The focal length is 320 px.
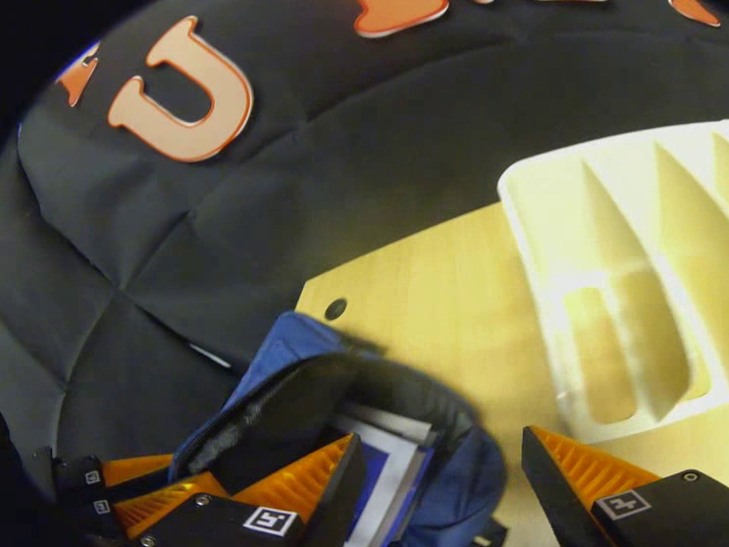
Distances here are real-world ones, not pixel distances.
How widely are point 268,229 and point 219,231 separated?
0.100 m

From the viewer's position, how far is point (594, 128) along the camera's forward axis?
13.78 inches

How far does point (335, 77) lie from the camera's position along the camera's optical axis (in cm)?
34.4

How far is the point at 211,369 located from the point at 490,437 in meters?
0.723

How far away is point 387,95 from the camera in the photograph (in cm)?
36.7

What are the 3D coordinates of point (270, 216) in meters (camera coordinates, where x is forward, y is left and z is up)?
(0.545, 0.172, 0.117)

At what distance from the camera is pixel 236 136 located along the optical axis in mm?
421

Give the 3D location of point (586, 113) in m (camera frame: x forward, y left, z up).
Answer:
(0.331, -0.312, 0.294)

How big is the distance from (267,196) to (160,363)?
54.3 centimetres

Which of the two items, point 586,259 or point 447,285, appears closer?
point 586,259

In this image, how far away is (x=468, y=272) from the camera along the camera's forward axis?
44.4cm

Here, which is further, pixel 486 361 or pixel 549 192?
pixel 486 361

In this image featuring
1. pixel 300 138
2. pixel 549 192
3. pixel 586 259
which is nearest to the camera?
pixel 549 192

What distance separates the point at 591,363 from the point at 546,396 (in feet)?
0.192

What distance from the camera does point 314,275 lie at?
669mm

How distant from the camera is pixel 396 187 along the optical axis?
20.20 inches

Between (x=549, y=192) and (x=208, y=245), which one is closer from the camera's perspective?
(x=549, y=192)

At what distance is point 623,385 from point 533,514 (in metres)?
0.159

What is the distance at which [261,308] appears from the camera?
28.78 inches

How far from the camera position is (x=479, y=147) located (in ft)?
1.408

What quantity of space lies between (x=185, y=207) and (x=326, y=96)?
1.099 feet

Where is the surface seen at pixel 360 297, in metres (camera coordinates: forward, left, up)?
(0.557, 0.007, -0.047)

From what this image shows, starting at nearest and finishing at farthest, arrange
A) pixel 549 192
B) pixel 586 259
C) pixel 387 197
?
1. pixel 549 192
2. pixel 586 259
3. pixel 387 197
